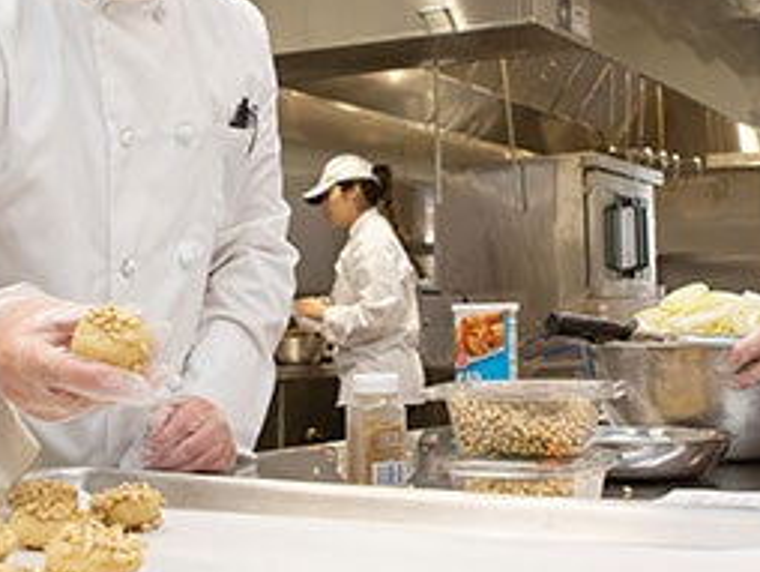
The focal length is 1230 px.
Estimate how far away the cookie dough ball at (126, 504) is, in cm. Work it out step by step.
Endpoints: (89, 507), (163, 507)
Real size ≈ 6.1 cm
Apparent size = 163 − 89 = 74 px
Depth = focal length × real size / apparent size = 1230 × 6.1 / 74 = 101.4 cm
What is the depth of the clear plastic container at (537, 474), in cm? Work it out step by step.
Endpoints: (446, 476), (606, 476)
Real size ≈ 15.2 cm
Apparent size = 606 − 446 = 160 px
Depth = focal length × real size / apparent size = 1230 × 15.2 / 160 = 116.8 cm
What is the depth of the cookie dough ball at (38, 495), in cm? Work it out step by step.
Endpoints: (6, 494), (79, 492)
Real size ≈ 6.1 cm
Apparent size = √((79 − 6)² + (494 − 492)²) = 73 px
Depth = focal length × real size / apparent size = 1230 × 6.1 / 73 = 102.8 cm
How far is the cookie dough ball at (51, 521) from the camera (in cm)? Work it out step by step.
Endpoints: (12, 529), (85, 513)
Real size ≈ 5.8 cm
Apparent size = √((85 − 12)² + (529 − 513)²) = 75 px
Depth = focal length × real size / apparent size = 1230 × 5.8 / 75 = 95.1 cm
